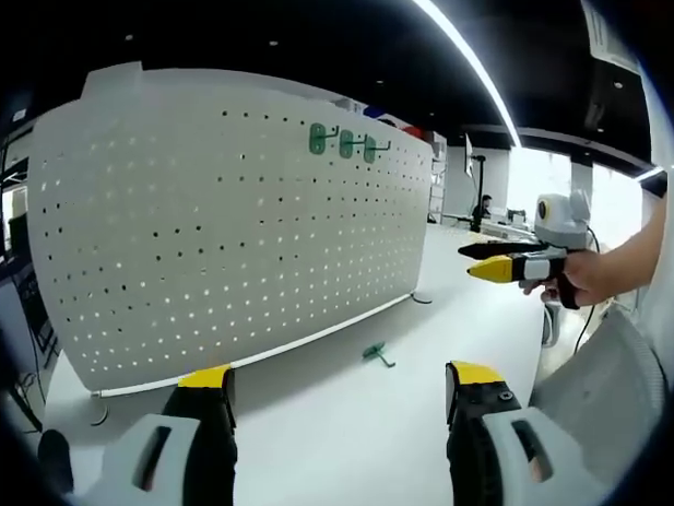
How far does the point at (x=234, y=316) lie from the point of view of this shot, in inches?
About 10.8 inches
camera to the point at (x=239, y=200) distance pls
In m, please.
About 0.246 meters
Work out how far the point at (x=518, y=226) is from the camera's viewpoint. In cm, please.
About 287.8 centimeters
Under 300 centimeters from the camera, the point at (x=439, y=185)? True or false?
False
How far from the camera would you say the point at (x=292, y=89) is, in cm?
About 251.8 centimeters
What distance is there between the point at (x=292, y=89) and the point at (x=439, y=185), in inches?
About 132.3 inches
